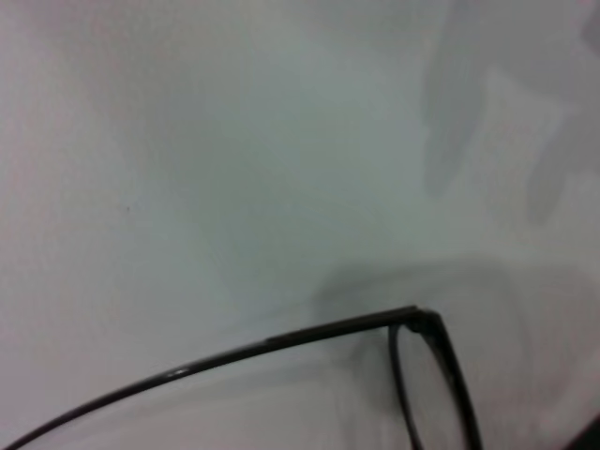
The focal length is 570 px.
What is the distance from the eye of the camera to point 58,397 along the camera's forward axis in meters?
0.20

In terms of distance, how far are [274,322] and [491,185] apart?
10.0 centimetres

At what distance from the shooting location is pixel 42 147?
19.7cm

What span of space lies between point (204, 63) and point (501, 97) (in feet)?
0.37

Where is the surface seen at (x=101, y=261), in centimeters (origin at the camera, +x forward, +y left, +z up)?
(20.2, 7.2, -1.2)

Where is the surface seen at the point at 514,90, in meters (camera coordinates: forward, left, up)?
(0.223, -0.081, 0.053)

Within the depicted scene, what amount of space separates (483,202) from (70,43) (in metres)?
0.16

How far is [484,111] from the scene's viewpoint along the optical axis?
222mm

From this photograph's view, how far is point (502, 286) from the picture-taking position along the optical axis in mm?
224

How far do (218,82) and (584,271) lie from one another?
0.16 meters

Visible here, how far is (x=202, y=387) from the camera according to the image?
0.678 ft

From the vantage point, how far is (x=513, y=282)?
225 mm

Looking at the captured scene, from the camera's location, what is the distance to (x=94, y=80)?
0.654 feet

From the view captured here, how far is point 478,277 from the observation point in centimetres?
22.3
